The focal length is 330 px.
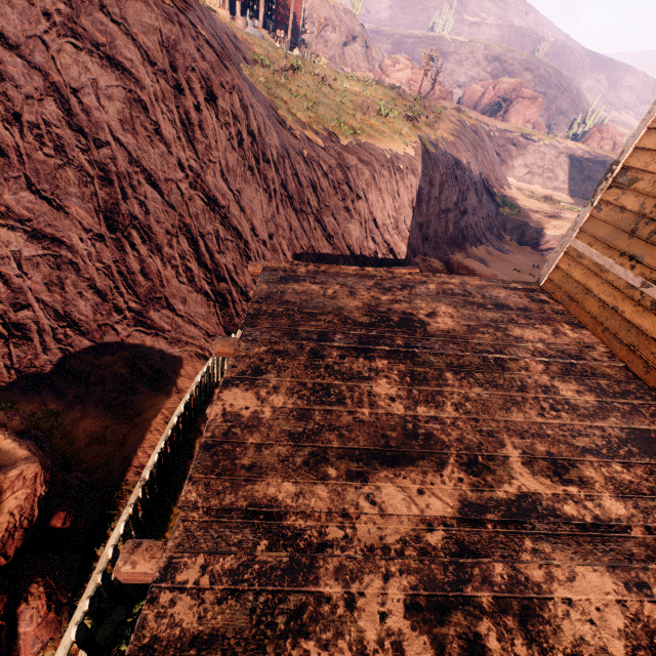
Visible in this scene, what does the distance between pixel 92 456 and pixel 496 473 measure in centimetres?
646

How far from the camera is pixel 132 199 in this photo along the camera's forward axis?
8.02 metres

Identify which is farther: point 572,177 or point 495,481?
point 572,177

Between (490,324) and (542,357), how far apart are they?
0.70m

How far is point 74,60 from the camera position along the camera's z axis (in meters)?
7.46

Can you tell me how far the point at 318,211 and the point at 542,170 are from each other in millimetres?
39754

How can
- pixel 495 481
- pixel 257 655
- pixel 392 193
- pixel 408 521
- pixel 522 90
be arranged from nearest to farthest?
pixel 257 655, pixel 408 521, pixel 495 481, pixel 392 193, pixel 522 90

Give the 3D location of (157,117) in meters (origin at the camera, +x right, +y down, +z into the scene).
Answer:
(-4.29, -5.29, 8.24)

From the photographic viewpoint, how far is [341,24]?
40.1 metres

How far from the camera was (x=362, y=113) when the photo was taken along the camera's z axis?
1616cm

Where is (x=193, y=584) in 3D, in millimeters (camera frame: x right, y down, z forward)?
(-728, 1388, 1772)

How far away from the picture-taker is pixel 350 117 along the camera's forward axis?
1504cm

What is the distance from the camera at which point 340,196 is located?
12.6 meters

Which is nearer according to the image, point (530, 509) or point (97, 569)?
point (530, 509)

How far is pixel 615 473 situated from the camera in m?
2.58

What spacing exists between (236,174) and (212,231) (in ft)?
6.16

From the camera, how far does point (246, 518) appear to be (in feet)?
6.78

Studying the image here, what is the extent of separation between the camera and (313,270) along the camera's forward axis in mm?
4988

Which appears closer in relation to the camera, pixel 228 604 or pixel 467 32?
pixel 228 604

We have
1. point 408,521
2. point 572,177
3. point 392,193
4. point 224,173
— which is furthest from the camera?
point 572,177

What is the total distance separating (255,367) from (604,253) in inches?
183

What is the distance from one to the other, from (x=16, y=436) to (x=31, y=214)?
208 inches

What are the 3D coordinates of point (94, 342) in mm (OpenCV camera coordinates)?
(-5240, 334, 7371)
